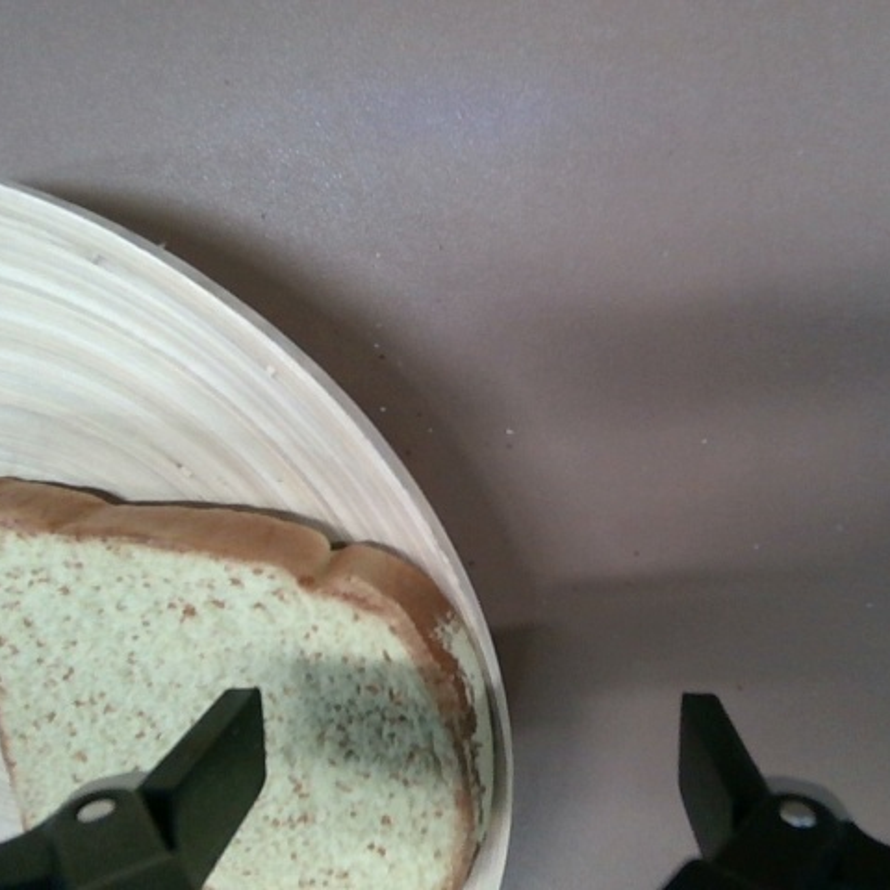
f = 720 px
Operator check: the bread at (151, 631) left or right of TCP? left
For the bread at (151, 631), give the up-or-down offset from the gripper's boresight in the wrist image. up by 0.7 inches
